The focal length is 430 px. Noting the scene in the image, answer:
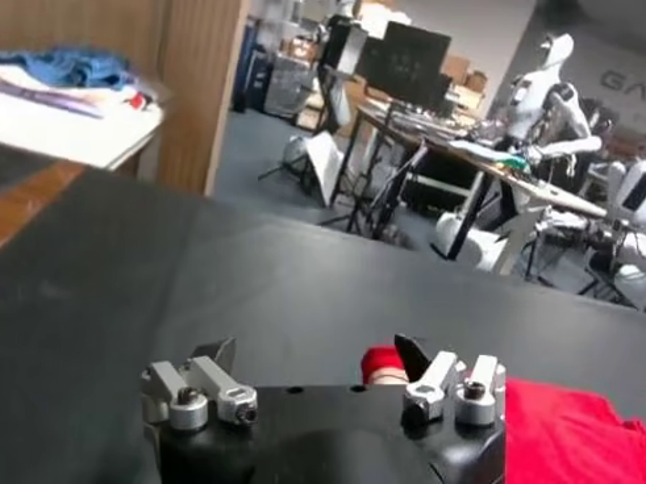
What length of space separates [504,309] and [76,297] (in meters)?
0.459

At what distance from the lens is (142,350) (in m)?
0.279

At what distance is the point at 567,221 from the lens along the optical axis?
1.999 m

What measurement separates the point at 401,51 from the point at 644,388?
1.948 meters

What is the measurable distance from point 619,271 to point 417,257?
1.730 meters

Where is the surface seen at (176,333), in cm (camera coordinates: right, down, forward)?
(-10.5, 6.6, 30.5)

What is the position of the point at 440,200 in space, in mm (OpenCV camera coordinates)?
(1091, -387, 4106)

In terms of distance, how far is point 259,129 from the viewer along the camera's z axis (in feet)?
16.526

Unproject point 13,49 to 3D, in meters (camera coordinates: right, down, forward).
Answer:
(-0.812, -0.506, 1.084)

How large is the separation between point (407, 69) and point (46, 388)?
2160 mm

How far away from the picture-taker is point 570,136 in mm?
2730

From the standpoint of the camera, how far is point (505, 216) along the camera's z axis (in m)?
3.037

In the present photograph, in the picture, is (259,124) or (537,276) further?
(259,124)

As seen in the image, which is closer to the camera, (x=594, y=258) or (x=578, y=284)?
(x=594, y=258)

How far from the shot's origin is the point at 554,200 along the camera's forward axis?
1538mm

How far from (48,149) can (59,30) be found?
2.601ft

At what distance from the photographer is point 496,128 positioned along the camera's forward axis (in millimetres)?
3000

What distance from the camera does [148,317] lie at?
1.014ft

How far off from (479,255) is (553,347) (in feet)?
8.219

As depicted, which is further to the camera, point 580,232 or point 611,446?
point 580,232

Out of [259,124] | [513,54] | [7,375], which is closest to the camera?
[7,375]

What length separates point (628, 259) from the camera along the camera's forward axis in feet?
5.252

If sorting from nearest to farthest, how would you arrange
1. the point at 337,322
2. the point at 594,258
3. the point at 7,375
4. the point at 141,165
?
the point at 7,375 < the point at 337,322 < the point at 141,165 < the point at 594,258
